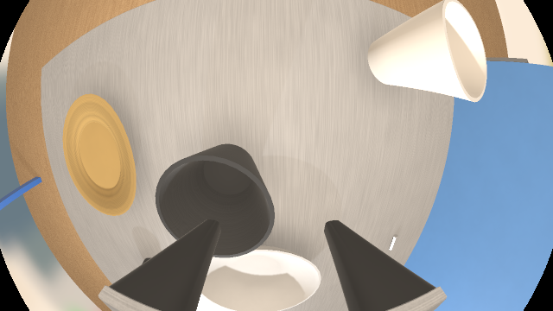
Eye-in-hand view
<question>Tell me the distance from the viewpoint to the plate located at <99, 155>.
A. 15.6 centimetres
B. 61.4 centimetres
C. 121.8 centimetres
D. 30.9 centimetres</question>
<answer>A</answer>
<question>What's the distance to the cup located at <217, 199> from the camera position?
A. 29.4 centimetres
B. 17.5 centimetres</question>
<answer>B</answer>
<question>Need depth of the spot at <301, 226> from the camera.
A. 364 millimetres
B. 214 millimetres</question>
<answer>B</answer>
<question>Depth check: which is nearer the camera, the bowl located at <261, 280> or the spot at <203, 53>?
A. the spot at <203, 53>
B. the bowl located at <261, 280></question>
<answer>A</answer>
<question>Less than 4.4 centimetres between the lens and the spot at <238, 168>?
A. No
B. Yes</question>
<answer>A</answer>
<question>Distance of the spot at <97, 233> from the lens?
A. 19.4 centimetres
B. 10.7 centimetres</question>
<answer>A</answer>
